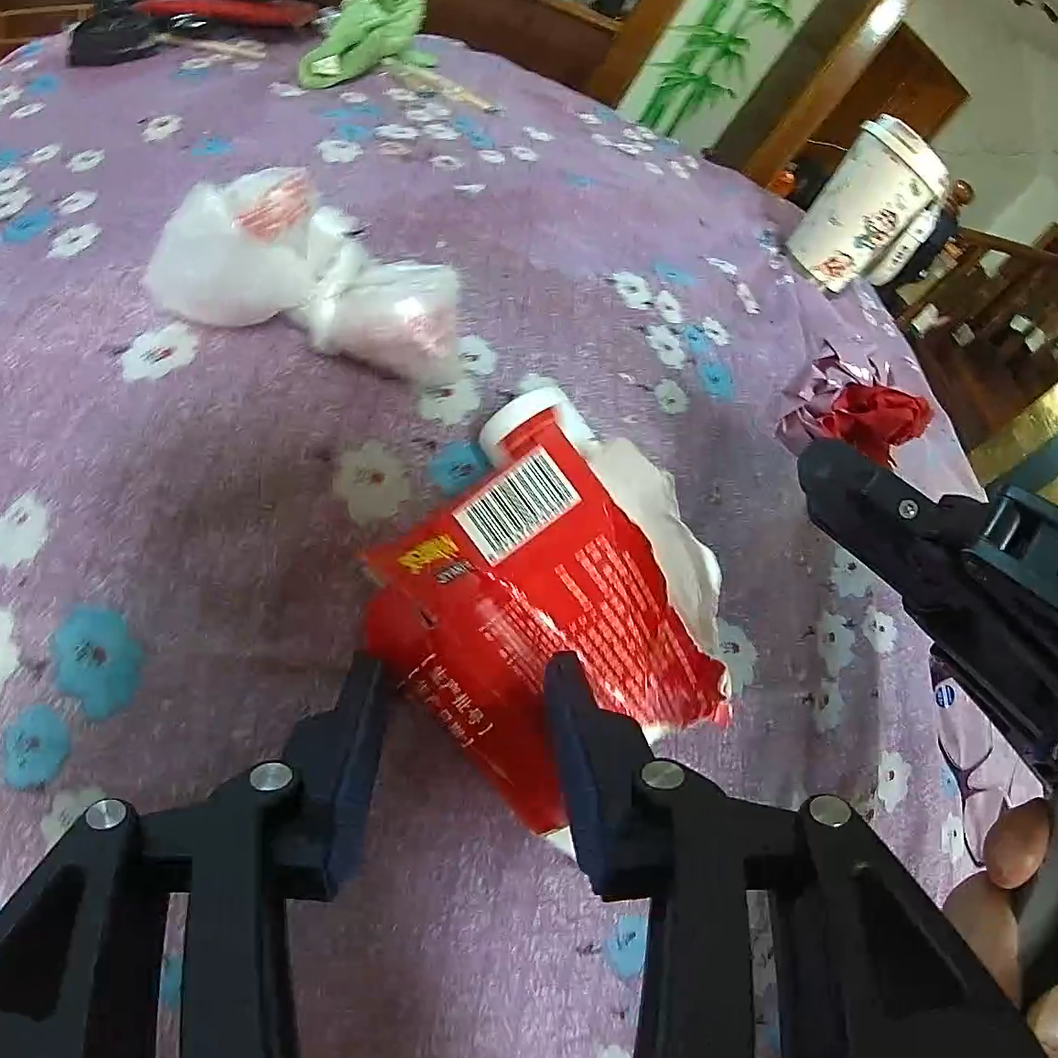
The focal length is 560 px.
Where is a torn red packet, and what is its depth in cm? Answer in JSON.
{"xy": [544, 589], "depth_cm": 12.1}
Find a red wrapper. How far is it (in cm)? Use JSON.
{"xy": [879, 419], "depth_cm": 13.0}
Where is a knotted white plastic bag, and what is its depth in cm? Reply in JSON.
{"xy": [287, 273], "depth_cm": 14.4}
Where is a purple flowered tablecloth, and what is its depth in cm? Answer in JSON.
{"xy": [13, 428], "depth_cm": 12.0}
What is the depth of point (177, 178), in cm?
18.8
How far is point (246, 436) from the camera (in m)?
0.147
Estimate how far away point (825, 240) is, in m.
0.377
